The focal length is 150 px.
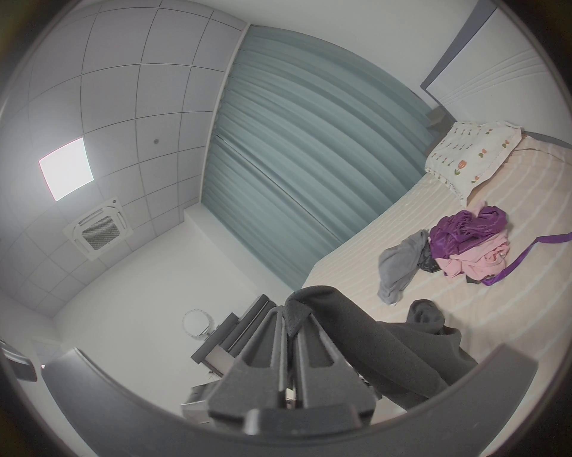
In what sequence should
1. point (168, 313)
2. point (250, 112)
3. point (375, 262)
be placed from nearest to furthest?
point (375, 262) → point (250, 112) → point (168, 313)

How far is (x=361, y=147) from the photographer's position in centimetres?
129.5

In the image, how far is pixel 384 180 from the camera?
132.7cm

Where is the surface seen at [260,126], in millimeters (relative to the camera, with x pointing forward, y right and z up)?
(1685, -309, 1266)

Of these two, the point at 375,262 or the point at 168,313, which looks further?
the point at 168,313

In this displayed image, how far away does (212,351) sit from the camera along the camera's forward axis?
188.6 cm

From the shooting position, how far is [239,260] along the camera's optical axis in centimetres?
292.7

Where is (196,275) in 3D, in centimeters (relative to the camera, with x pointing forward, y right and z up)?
(269.3, -174.0, -91.0)

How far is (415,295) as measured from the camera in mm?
401

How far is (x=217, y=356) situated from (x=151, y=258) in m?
2.215

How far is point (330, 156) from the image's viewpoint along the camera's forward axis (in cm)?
149.0

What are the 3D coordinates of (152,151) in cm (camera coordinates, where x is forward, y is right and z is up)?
(150.3, -174.6, 101.7)

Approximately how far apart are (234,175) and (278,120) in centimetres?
113.5

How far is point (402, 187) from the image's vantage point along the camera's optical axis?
126.0cm

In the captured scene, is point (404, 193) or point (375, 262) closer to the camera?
point (375, 262)

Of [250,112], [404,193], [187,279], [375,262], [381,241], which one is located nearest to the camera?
[375,262]

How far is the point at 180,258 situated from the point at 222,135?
243.6 cm

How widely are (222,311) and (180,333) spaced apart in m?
0.846

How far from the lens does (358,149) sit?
131.6 centimetres

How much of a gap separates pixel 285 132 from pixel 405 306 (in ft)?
6.042

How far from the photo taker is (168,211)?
2.559 m

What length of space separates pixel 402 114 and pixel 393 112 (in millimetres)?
84

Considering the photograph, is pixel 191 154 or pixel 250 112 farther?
pixel 191 154
